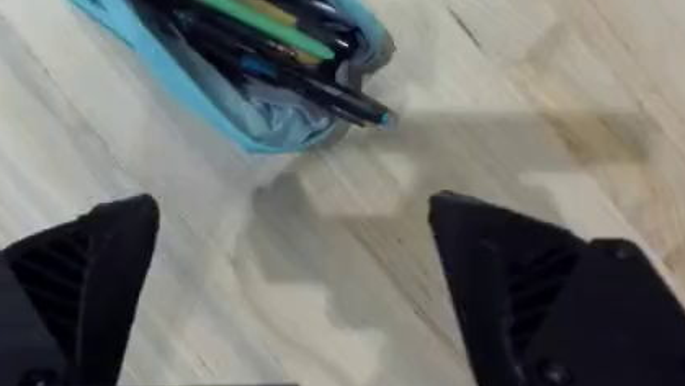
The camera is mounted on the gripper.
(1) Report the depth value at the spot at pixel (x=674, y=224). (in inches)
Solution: About 14.8 inches from the camera.
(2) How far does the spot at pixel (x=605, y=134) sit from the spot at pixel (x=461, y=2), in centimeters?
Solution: Around 11.7 centimeters, point to point.
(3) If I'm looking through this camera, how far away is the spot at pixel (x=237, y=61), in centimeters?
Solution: It's roughly 35.1 centimeters from the lens.
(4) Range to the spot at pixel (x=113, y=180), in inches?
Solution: I'd say 15.7 inches.
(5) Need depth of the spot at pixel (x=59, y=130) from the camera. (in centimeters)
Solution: Around 39.6 centimeters.
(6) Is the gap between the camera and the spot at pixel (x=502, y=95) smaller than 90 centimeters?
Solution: yes
